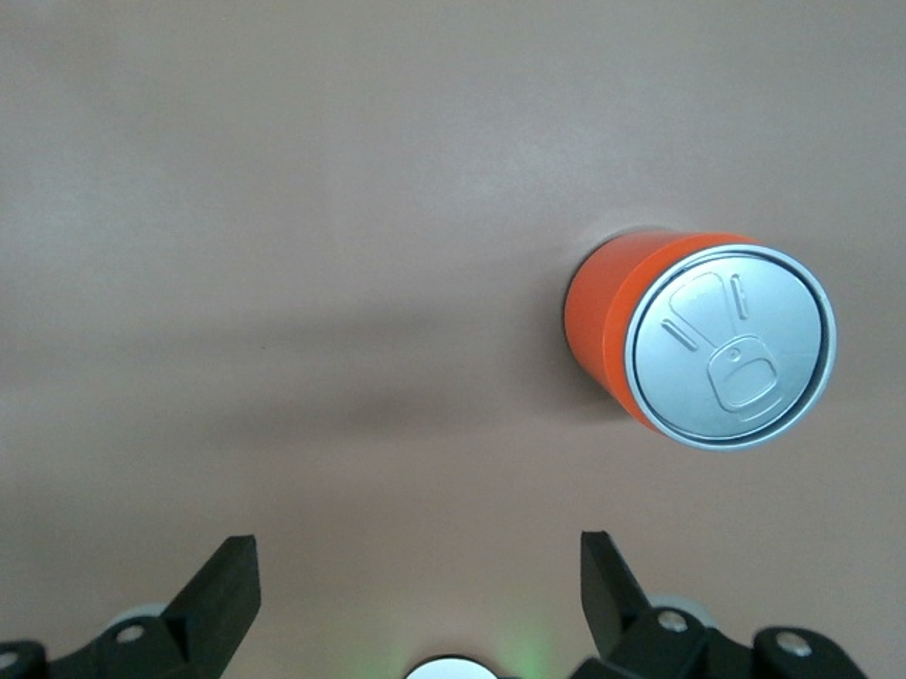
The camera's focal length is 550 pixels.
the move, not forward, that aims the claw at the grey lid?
Just 226 millimetres right and 25 millimetres up.

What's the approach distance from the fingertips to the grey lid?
260 millimetres from the fingertips.

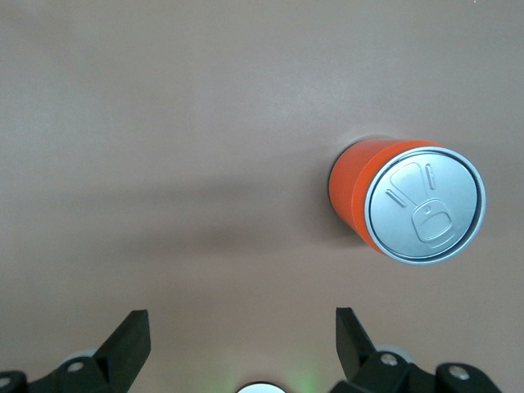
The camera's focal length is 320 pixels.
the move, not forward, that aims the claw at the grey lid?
Just 232 millimetres right and 31 millimetres up.

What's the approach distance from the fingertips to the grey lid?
263 millimetres from the fingertips.

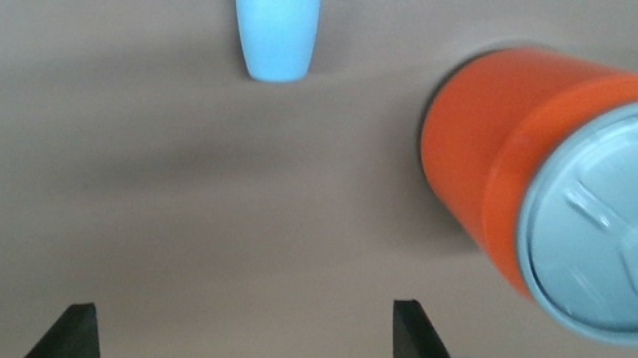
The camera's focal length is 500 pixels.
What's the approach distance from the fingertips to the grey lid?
138 millimetres from the fingertips.

